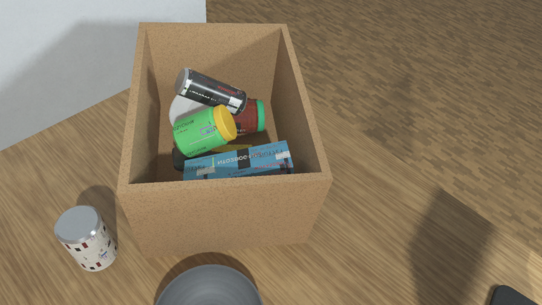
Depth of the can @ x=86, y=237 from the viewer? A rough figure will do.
53 cm

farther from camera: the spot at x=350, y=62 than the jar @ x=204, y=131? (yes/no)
Yes

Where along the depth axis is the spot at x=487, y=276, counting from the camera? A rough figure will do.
69 cm

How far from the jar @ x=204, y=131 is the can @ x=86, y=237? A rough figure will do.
24 cm

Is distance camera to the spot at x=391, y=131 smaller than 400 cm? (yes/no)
Yes

